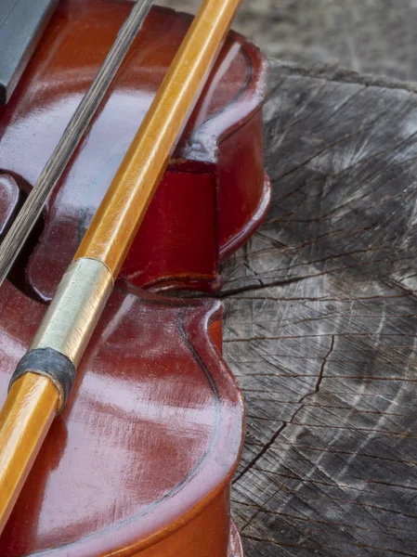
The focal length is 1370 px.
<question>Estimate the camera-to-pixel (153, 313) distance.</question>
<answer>Roughly 307 millimetres.</answer>
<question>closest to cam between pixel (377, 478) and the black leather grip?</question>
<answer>The black leather grip.</answer>
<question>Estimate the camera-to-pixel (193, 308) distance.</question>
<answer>Roughly 309 millimetres.</answer>
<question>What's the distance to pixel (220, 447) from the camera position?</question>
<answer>Roughly 273 millimetres.</answer>
